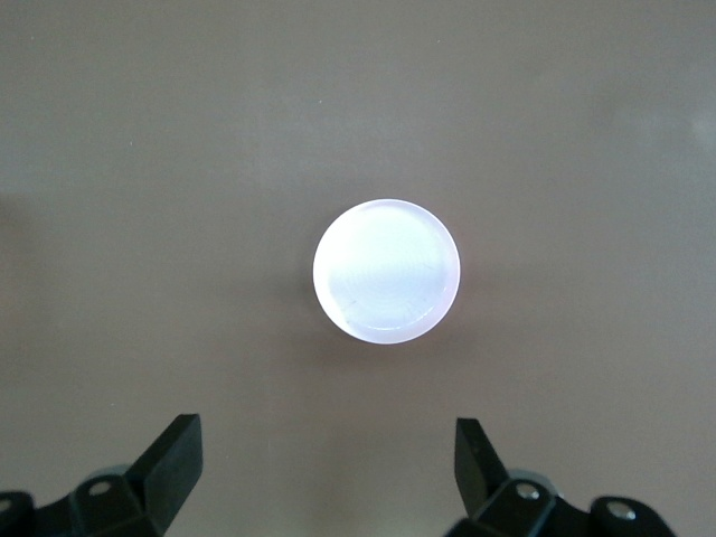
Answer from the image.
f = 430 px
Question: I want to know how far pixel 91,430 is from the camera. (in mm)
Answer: 597

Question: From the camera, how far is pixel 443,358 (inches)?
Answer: 23.0

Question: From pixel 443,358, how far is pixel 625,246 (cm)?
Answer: 28.0

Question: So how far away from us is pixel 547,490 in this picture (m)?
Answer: 0.105

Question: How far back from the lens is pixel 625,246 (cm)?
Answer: 56.2

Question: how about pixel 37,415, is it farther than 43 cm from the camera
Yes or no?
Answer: Yes

